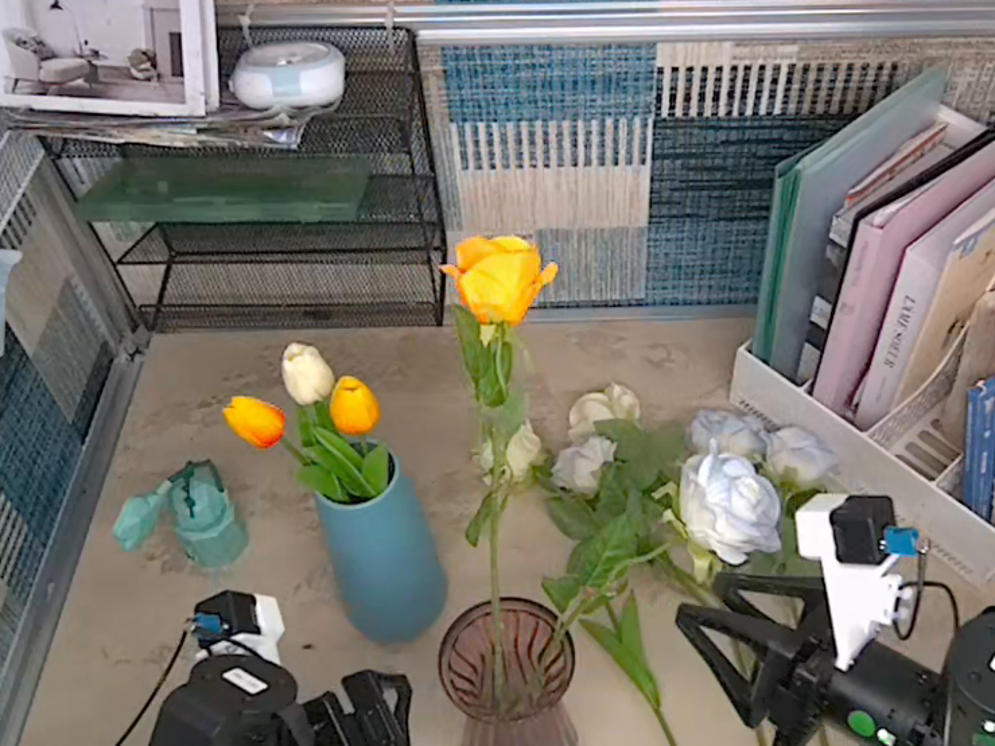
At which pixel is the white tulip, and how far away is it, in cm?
(307, 376), 74.6 cm
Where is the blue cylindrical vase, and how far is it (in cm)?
(379, 543), 81.3 cm
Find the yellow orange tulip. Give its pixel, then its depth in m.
(354, 407), 0.722 m
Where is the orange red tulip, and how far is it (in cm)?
(261, 423), 74.3 cm
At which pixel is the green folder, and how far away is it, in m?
(789, 295), 1.001 m
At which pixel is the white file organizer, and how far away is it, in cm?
(964, 334), 100.8 cm
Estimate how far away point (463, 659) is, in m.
0.743
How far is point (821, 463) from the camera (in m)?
1.036
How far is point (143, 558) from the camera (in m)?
1.027
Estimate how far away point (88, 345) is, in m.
1.200
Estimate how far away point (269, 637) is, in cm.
66.3
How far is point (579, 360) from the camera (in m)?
1.193
